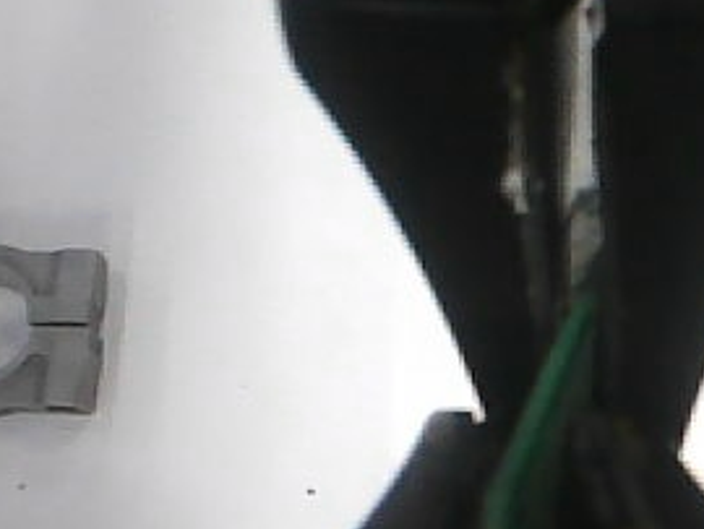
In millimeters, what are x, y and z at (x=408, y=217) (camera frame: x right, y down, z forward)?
(5, -5, 126)

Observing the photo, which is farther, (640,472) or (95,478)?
(95,478)

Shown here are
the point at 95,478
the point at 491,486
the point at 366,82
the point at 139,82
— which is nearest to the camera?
the point at 491,486

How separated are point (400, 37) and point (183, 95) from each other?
9.07 inches

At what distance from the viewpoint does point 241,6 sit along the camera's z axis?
351mm

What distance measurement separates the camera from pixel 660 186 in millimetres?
121

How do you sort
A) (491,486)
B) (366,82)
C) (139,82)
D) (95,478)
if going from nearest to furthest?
(491,486)
(366,82)
(95,478)
(139,82)

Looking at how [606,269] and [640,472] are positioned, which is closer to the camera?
[640,472]

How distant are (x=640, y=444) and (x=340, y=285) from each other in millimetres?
221

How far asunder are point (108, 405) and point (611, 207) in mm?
211

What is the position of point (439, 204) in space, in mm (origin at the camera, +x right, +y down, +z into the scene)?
(8, -6, 125)

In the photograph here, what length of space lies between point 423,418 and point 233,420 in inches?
1.76

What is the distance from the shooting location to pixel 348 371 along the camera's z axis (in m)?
0.315

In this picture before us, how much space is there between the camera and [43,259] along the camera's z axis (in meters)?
0.317

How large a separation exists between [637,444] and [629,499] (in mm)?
11

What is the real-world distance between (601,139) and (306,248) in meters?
0.209

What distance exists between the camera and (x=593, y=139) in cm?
12.2

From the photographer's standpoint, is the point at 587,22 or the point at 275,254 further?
the point at 275,254

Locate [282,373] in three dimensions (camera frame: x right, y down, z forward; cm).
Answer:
(-1.6, 2.6, 31.5)

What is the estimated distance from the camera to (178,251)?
327 millimetres

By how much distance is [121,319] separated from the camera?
321 mm

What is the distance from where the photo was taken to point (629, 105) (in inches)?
4.65

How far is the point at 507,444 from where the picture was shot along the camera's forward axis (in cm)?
10.8
